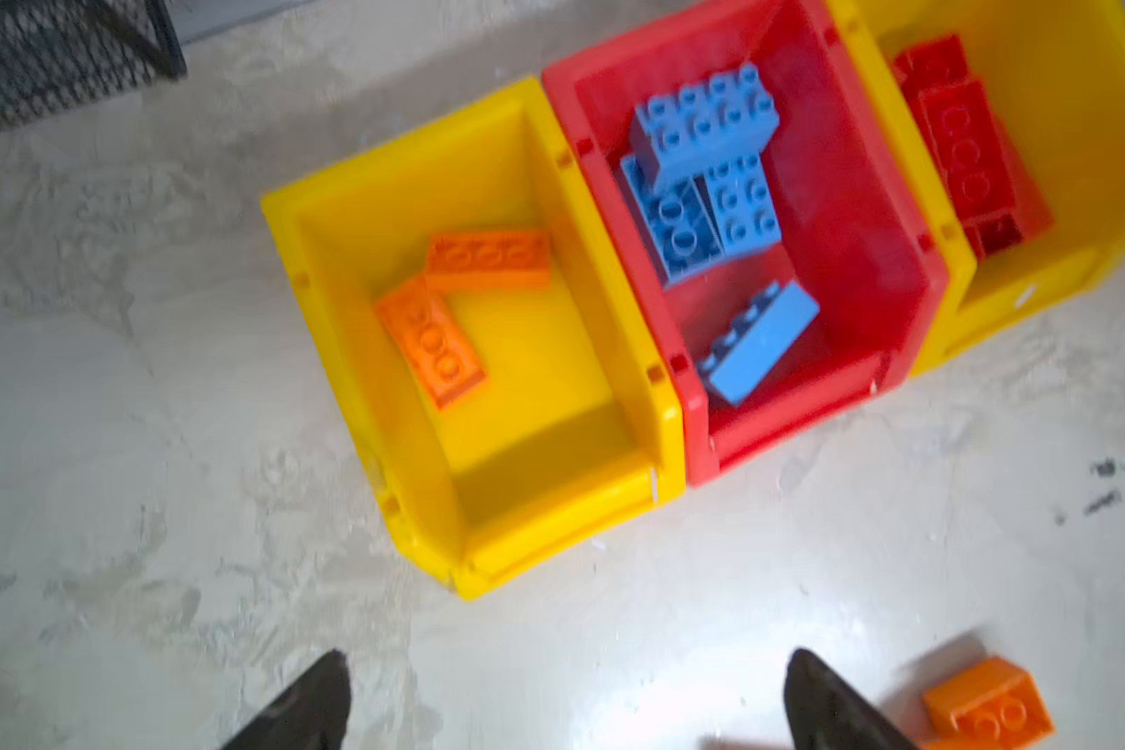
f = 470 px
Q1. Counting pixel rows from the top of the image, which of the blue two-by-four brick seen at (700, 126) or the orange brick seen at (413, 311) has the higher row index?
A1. the orange brick

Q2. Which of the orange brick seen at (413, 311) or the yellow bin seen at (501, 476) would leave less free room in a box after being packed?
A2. the yellow bin

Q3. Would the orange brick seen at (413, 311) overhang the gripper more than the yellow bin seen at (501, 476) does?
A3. no

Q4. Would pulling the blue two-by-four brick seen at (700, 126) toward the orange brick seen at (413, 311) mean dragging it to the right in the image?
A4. no

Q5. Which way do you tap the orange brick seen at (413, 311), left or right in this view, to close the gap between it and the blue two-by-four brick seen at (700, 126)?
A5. right

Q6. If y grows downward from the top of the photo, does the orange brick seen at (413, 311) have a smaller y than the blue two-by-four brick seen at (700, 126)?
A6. no

